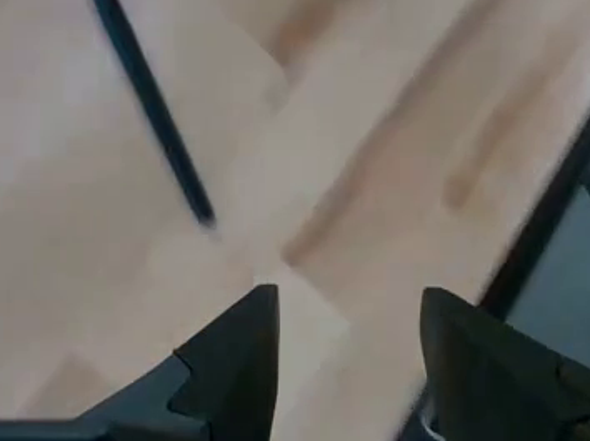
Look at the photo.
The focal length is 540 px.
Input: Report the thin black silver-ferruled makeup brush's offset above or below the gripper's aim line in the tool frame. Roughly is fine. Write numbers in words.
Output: six centimetres up
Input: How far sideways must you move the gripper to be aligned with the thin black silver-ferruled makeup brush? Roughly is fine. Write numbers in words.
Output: eight centimetres left
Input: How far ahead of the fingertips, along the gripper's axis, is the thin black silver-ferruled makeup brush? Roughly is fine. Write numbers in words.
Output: nine centimetres
